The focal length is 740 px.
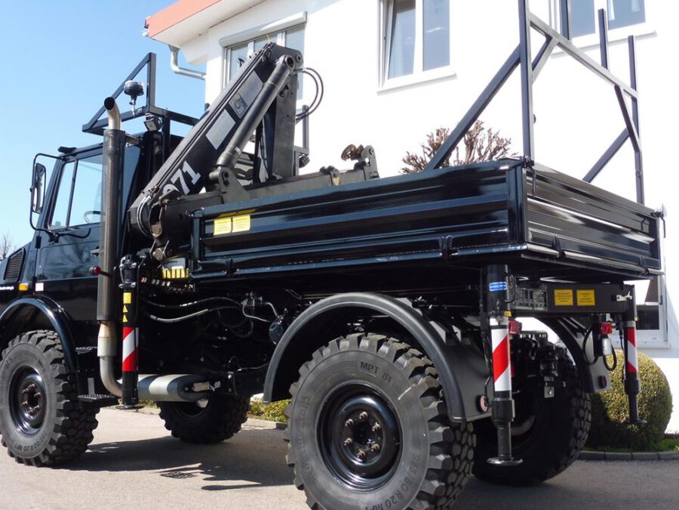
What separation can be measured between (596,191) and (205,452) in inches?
180

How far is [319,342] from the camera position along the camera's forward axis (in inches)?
197

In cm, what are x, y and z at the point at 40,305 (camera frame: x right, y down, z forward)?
(-270, 46, 667)

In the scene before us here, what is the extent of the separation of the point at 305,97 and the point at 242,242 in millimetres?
7544

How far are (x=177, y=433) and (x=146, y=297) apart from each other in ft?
7.04

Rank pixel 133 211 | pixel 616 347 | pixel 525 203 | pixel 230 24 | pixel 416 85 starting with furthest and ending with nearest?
pixel 230 24, pixel 416 85, pixel 616 347, pixel 133 211, pixel 525 203

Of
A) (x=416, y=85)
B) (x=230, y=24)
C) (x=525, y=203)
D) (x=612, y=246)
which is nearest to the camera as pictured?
(x=525, y=203)

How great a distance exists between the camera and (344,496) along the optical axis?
4383 millimetres

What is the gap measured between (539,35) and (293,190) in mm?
4937

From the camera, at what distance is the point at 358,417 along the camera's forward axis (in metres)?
4.47

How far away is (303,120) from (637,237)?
368cm

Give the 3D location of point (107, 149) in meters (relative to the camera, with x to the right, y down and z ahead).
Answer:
(-1.96, -0.89, 6.22)

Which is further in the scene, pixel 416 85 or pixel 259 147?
pixel 416 85

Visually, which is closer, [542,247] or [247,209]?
[542,247]

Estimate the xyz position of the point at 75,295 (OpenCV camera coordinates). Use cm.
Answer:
(-238, 37, 665)

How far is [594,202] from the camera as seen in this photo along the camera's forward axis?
4.73 m

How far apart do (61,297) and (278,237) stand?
9.25 feet

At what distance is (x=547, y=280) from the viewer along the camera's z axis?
4.96 m

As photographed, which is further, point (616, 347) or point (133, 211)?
point (616, 347)

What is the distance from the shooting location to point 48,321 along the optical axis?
6.80 metres

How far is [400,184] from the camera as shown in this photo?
4291mm

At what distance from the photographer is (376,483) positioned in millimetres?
4329

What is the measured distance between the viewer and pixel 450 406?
157 inches
